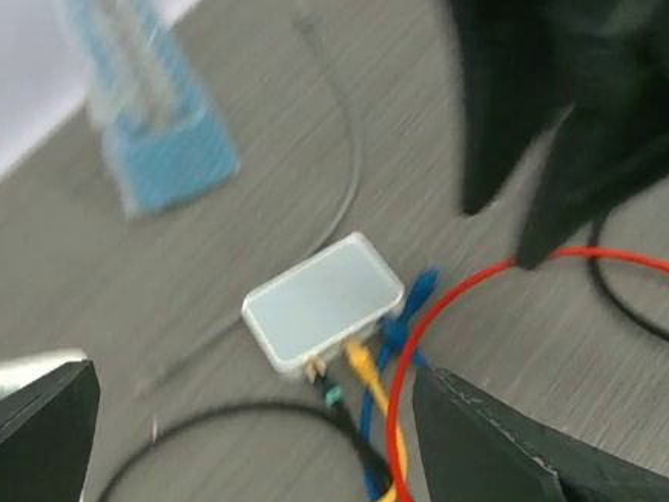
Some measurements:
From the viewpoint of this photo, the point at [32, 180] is 62.2cm away.
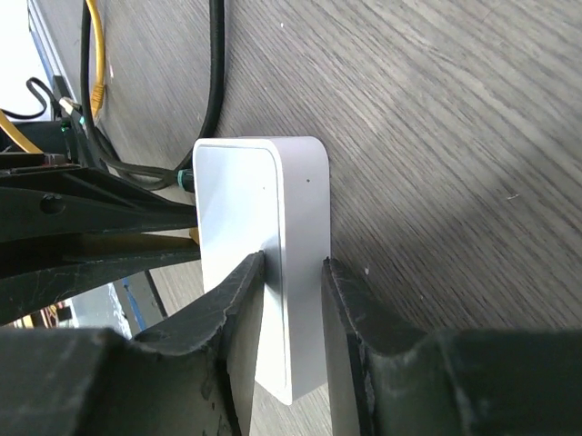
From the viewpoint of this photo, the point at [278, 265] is 14.1cm away.
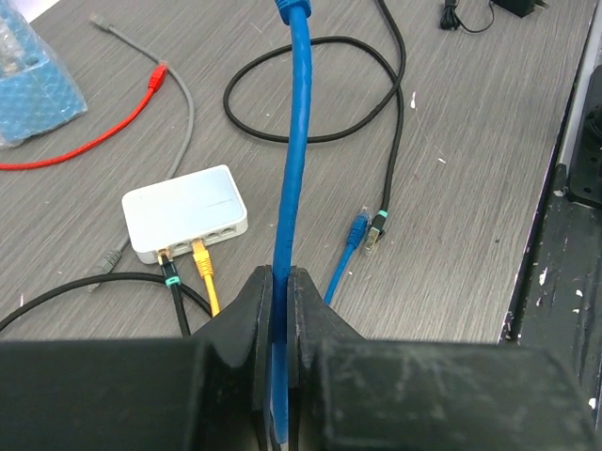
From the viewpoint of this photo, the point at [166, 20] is 56.1cm away.
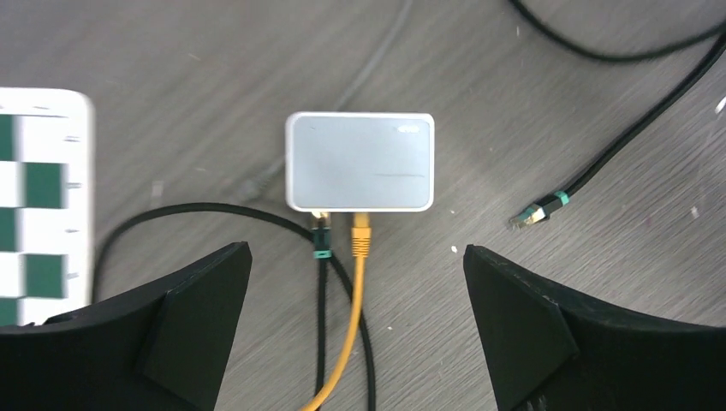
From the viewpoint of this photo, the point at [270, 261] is 29.2cm away.
